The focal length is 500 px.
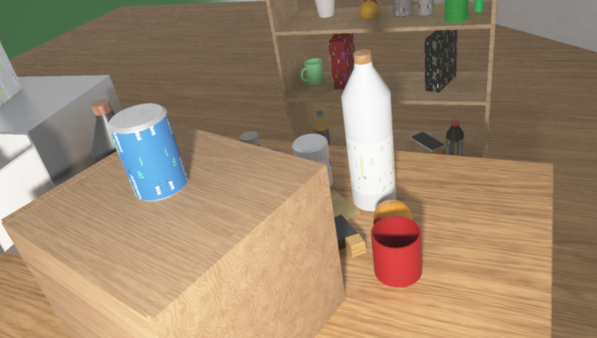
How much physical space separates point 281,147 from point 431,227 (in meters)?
0.465

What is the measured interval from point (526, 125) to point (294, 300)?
2322mm

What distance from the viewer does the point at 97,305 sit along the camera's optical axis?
0.578 m

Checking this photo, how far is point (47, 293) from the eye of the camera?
0.720 m

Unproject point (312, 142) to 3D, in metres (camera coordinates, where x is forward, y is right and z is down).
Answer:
(1.023, 0.028, -0.054)

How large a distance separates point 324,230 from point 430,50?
4.165ft

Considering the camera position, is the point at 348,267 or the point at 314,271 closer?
the point at 314,271

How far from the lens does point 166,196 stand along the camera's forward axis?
0.649 m

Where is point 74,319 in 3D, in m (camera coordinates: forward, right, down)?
(0.700, -0.315, 0.211)

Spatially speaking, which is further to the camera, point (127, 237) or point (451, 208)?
point (451, 208)

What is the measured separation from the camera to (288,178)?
653 millimetres

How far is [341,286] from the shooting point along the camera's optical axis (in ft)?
2.579

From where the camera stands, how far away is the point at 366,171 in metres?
0.935

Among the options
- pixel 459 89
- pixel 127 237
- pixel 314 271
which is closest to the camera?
pixel 127 237

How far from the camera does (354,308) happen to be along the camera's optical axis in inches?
31.10

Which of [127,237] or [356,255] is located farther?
[356,255]

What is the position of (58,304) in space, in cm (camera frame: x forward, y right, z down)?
(71.2, -34.2, 19.4)

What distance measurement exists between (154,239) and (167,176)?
0.090 metres

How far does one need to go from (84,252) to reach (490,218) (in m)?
0.690

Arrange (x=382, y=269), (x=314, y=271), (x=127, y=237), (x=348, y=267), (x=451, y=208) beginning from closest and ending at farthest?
1. (x=127, y=237)
2. (x=314, y=271)
3. (x=382, y=269)
4. (x=348, y=267)
5. (x=451, y=208)

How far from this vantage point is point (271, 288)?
0.631 meters

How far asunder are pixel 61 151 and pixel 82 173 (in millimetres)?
173

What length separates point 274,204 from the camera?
0.608 meters
